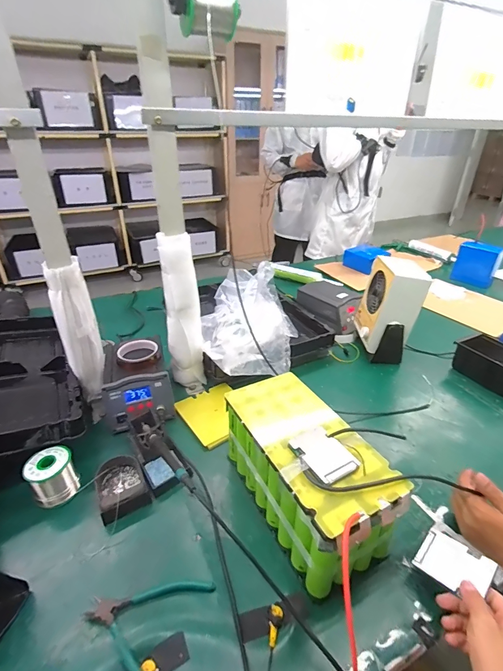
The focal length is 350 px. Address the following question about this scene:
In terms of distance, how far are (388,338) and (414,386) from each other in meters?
0.127

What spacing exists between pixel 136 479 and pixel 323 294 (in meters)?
0.717

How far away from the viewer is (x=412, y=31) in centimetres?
63.4

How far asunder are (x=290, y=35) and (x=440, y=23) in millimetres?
347

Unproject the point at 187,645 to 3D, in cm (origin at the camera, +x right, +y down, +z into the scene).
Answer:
(-7.6, 36.5, 42.2)

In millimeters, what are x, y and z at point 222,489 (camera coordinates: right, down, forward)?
(-49, 258, 593)

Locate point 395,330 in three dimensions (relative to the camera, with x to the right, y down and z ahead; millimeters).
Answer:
(352, -13, 845)

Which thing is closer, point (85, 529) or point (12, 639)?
point (12, 639)

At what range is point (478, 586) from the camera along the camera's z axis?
1.401 feet

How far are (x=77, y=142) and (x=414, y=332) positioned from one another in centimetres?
252.1

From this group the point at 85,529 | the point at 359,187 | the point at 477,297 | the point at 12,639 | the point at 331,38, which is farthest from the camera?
the point at 359,187

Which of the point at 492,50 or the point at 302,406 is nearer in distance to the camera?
the point at 302,406

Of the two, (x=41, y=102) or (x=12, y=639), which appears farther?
(x=41, y=102)

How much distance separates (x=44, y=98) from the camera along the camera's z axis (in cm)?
208.6

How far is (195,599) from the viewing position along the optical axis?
1.513ft

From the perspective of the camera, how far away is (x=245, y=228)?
99.80 inches

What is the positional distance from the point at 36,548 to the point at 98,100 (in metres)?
2.662

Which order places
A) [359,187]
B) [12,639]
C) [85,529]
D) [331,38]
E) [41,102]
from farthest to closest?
[41,102] > [359,187] > [331,38] > [85,529] > [12,639]

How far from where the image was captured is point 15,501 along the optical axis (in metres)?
0.572

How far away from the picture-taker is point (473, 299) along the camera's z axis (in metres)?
1.219

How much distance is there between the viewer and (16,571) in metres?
0.503

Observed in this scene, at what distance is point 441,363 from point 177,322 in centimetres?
69.6

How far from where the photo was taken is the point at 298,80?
622mm
